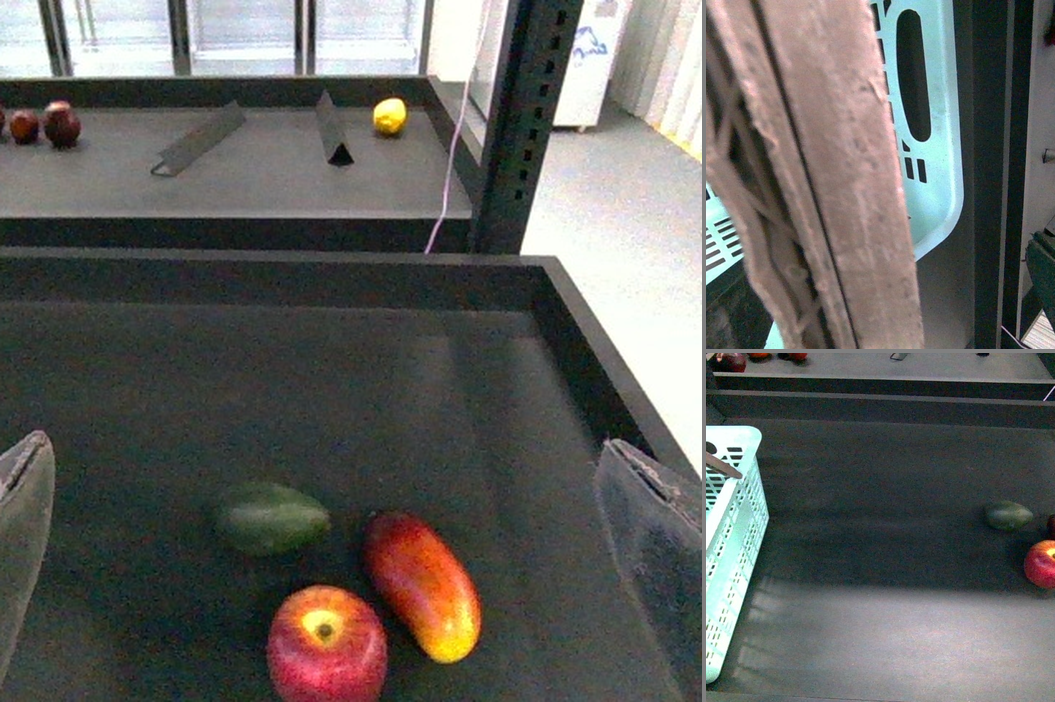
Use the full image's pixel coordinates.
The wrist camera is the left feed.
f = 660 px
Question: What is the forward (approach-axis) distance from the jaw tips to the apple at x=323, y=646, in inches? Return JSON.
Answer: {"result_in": 7.2}

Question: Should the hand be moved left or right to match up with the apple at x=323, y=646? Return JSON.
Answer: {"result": "right"}

